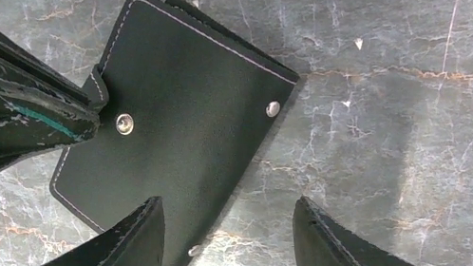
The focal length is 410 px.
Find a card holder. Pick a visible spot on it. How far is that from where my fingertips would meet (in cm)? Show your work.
Where the fingertips would meet: pixel (228, 204), depth ≈ 15.0 cm
Card holder: pixel (194, 90), depth ≈ 16.8 cm
Forward = object depth − fingertip depth = 16.8 − 15.0 = 1.8 cm
Right of the fingertips ≈ -1.4 cm
Down from the fingertips ≈ -4.4 cm
Straight-line distance = √(forward² + right² + down²) = √(1.8² + (-1.4)² + (-4.4)²) = 5.0 cm
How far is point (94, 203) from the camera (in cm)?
19.2
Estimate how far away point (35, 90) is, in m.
0.12
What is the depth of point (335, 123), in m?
0.17
